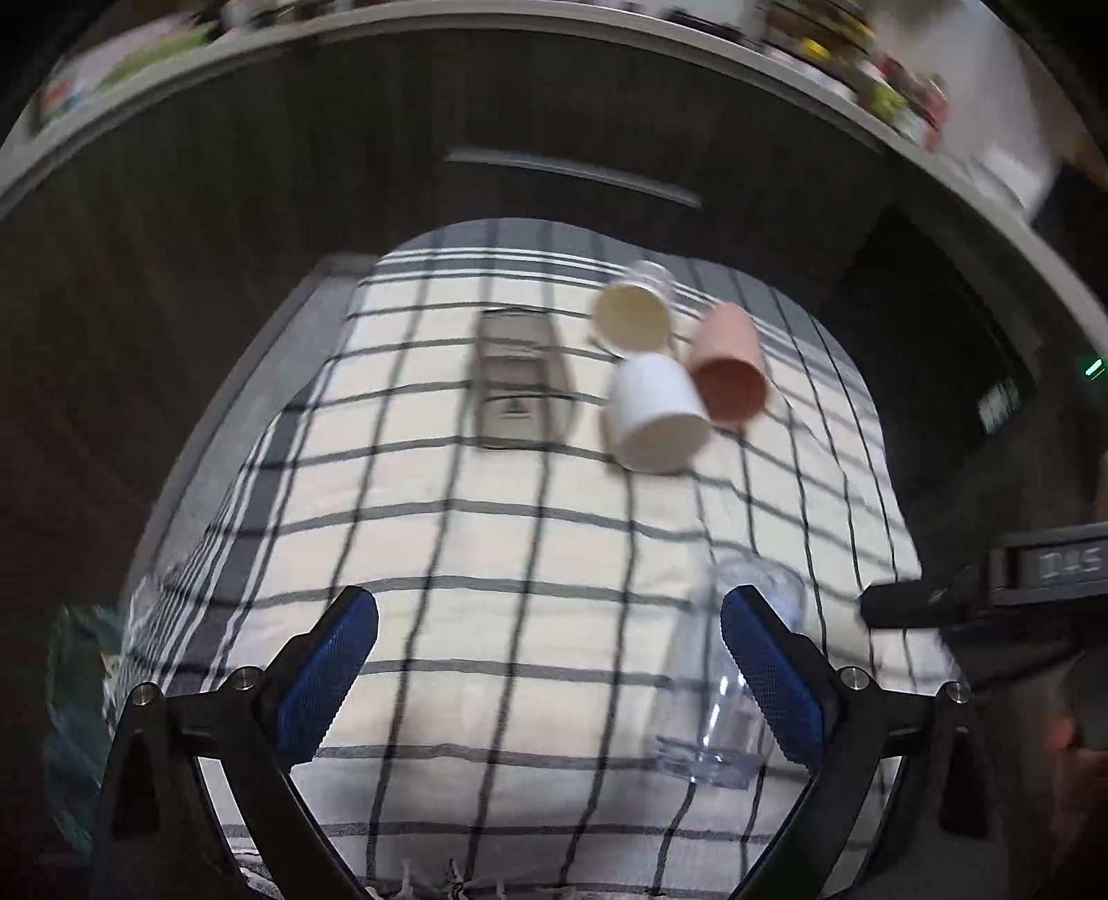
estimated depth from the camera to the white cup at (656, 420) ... 25.4 cm.
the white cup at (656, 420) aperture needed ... 6.6 cm.
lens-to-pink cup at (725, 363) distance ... 30.4 cm.
